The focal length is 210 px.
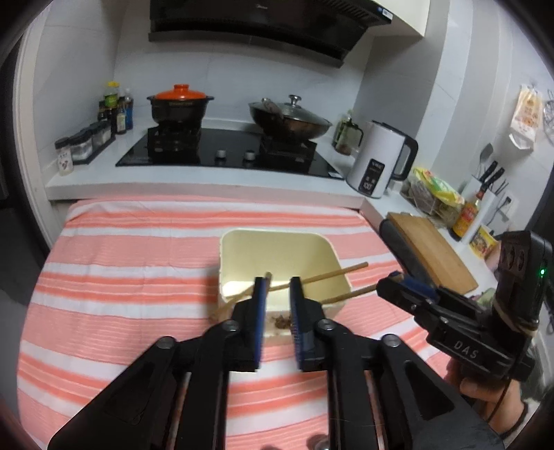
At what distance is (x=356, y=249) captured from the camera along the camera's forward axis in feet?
1.697

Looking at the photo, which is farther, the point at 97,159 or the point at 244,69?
the point at 244,69

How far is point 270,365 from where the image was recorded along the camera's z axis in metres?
0.268

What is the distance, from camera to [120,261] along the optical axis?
331 mm

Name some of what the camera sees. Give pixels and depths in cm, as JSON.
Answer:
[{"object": "white kettle", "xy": [381, 166], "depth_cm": 59.4}, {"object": "orange-lidded pot", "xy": [180, 104], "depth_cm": 55.2}, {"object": "stove", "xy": [222, 152], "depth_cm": 60.6}, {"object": "wooden chopstick", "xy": [332, 273], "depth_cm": 27.2}, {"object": "cream square bin", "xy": [280, 249], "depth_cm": 33.0}, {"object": "wok", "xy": [291, 119], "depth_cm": 61.4}]

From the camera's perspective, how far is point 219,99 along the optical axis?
854mm

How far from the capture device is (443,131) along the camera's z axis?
0.632m

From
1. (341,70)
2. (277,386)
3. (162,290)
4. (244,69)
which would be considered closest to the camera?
(277,386)

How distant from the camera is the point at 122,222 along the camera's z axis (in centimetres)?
40.0

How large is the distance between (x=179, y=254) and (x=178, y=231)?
0.069 metres

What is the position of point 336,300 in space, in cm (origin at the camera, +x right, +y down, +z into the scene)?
(7.3, 8.4, 23.5)

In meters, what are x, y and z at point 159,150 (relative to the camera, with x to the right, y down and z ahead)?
(-0.380, -0.261, 0.599)

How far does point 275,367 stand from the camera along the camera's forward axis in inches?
10.57

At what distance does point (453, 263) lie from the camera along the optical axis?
442 millimetres

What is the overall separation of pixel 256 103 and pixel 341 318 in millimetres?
772

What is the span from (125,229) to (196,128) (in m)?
0.476

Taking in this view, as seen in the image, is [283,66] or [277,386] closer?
[277,386]

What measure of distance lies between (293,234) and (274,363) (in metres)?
0.200
